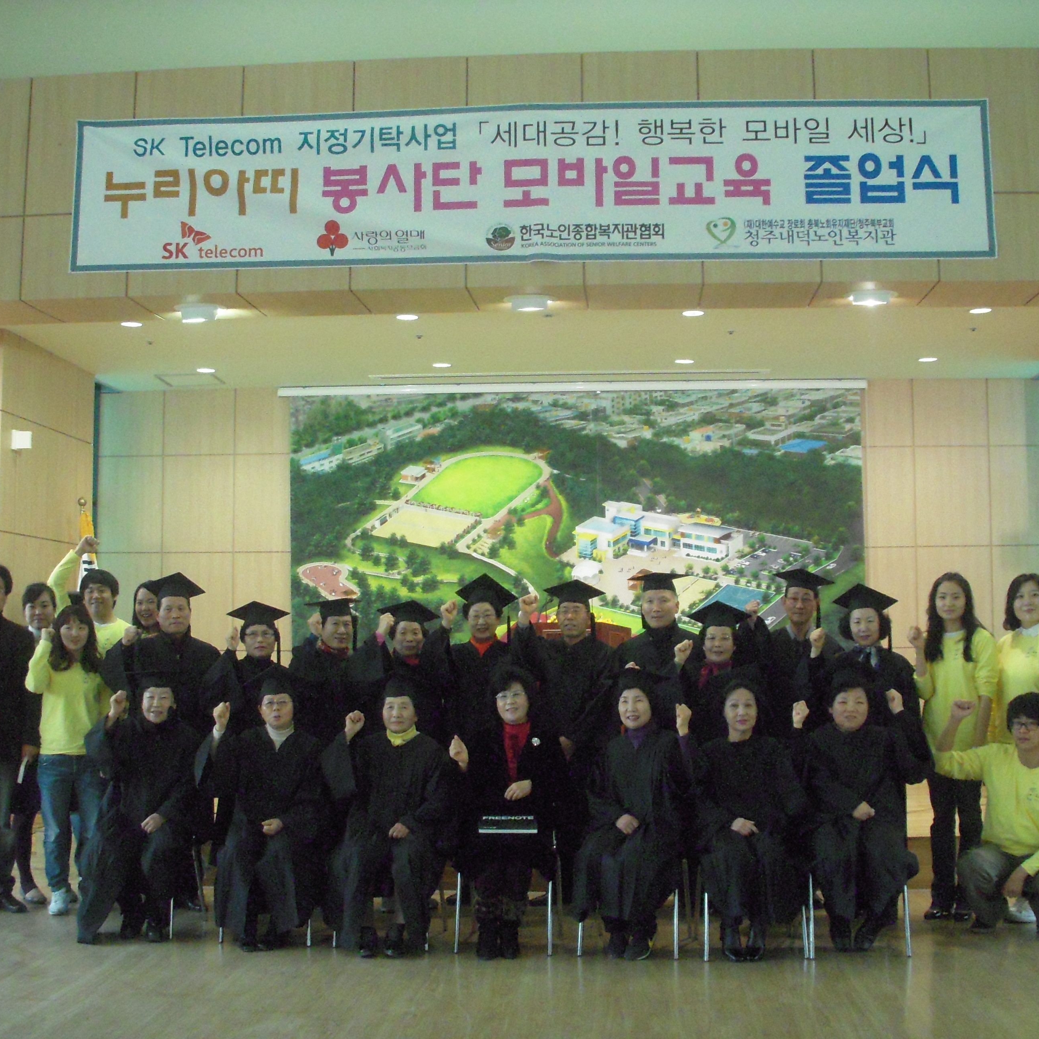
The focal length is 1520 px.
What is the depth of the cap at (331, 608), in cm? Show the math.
Endpoints: (309, 604), (349, 598)
Actual span ≈ 21.2 cm
Span in pixels = √((349 − 309)² + (604 − 598)²) = 40 px
Distance = focal length × actual span / span in pixels = 1520 × 21.2 / 40 = 805.6 cm
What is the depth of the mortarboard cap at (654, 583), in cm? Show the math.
Endpoints: (629, 578), (680, 578)
Actual span ≈ 25.4 cm
Span in pixels = 680 − 629 = 51 px
Distance = focal length × actual span / span in pixels = 1520 × 25.4 / 51 = 757.0 cm
